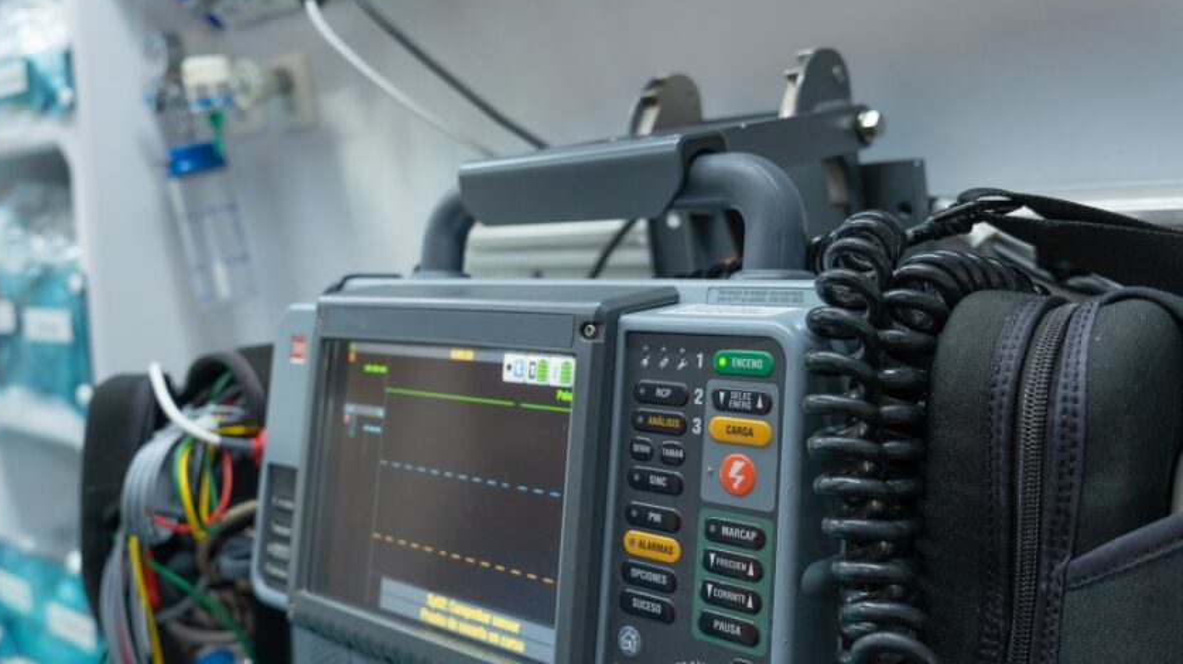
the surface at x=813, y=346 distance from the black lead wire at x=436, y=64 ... 57.8 cm
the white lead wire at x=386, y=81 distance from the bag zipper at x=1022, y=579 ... 75.9 cm
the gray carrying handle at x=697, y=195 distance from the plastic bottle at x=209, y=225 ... 77.6 cm
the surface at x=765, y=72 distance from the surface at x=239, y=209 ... 63.2 cm
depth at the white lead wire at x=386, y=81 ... 124.7 cm
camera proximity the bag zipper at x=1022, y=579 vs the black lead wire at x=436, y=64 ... the bag zipper
